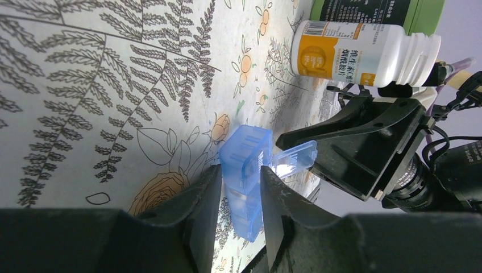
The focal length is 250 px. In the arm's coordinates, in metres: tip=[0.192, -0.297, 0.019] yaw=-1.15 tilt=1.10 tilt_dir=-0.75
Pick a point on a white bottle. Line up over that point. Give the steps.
White bottle: pixel (365, 54)
Going straight down, the gripper lands at: (238, 169)
Error right in the picture ≈ 0.116 m
Error up in the picture ≈ 0.054 m
Picture right, in the arm's axes = (cos(yaw), sin(yaw)) = (cos(-1.15), sin(-1.15)) = (0.408, -0.913)
Picture up, in the arm's axes = (-sin(yaw), cos(yaw)) = (0.913, 0.408)
Move = error right * picture right + error up * picture up = 0.116 * (0.408, -0.913) + 0.054 * (0.913, 0.408) = (0.097, -0.084) m
Goal = tip + move = (0.192, -0.297) + (0.097, -0.084) = (0.289, -0.381) m
Distance to move = sqrt(0.097^2 + (-0.084)^2) = 0.128 m
Lined up before the move (within 0.02 m)? 0.128 >= 0.02, so no
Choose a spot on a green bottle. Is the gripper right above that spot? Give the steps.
Green bottle: pixel (415, 14)
Going straight down, the gripper lands at: (238, 169)
Error right in the picture ≈ 0.167 m
Error up in the picture ≈ 0.081 m
Picture right, in the arm's axes = (cos(yaw), sin(yaw)) = (cos(-1.15), sin(-1.15)) = (0.408, -0.913)
Picture up, in the arm's axes = (-sin(yaw), cos(yaw)) = (0.913, 0.408)
Move = error right * picture right + error up * picture up = 0.167 * (0.408, -0.913) + 0.081 * (0.913, 0.408) = (0.142, -0.119) m
Goal = tip + move = (0.192, -0.297) + (0.142, -0.119) = (0.334, -0.416) m
Distance to move = sqrt(0.142^2 + (-0.119)^2) = 0.185 m
Lined up (within 0.02 m)? 0.185 >= 0.02, so no
